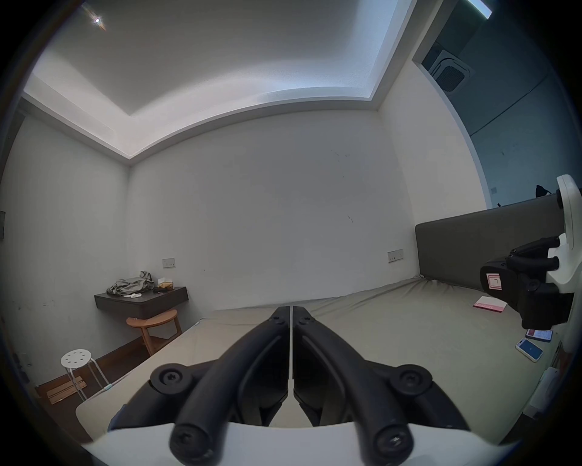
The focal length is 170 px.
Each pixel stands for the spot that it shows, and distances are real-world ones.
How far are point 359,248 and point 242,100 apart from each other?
191.0 cm

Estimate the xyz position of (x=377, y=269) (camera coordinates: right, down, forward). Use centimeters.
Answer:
(76.7, 31.5, 138.8)

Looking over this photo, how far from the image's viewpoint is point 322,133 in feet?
4.90

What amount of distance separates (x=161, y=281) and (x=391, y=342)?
1777 mm

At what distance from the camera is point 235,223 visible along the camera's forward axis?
1.46 meters

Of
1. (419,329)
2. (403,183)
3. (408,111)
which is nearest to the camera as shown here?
(419,329)

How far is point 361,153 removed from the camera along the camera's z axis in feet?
4.81

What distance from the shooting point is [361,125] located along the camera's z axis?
58.63 inches

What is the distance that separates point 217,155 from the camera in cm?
151.1

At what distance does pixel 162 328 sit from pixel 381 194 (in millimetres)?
2717

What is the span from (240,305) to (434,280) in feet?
5.63

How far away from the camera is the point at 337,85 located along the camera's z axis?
1423mm

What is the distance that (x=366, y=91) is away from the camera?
1.41 metres

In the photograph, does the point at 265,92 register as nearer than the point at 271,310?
No

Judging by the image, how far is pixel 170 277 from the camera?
4.754 ft

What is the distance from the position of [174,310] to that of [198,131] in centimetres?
177.4

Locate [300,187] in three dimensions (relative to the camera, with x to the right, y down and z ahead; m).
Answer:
(0.082, -0.401, 1.461)

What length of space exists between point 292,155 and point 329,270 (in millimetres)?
1084

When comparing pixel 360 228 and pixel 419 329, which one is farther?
pixel 360 228

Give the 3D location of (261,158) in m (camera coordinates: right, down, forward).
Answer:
(-0.276, -0.697, 1.491)

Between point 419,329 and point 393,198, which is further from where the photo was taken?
point 393,198

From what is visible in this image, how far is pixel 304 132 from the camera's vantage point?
59.06 inches

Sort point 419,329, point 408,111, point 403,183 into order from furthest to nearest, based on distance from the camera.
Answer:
1. point 403,183
2. point 408,111
3. point 419,329
